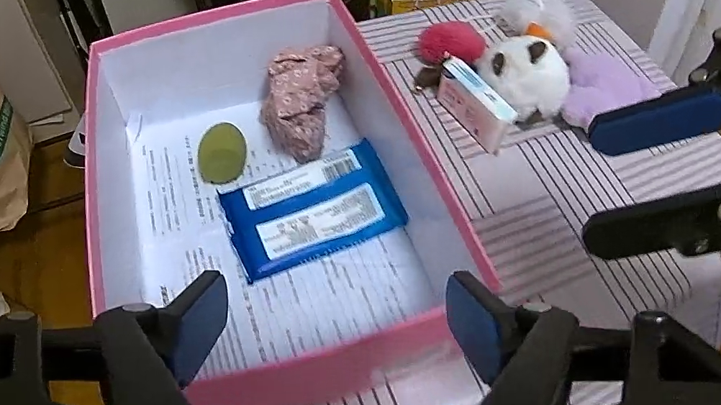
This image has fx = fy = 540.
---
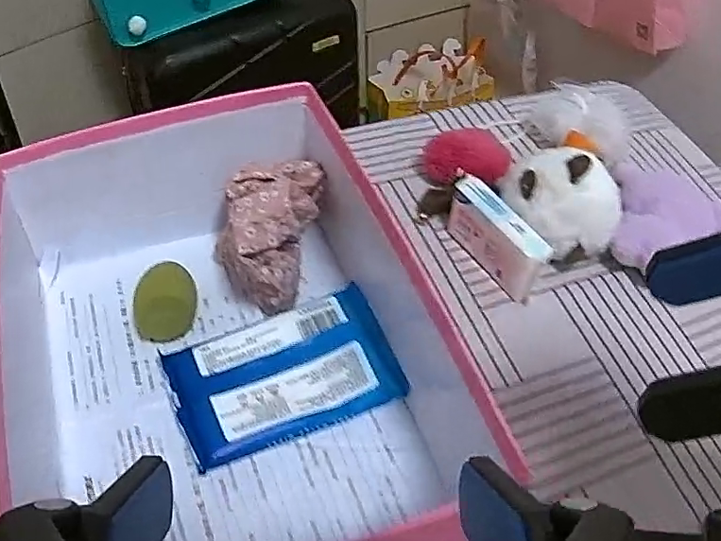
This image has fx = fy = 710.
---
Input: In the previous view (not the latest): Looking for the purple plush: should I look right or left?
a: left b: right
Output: b
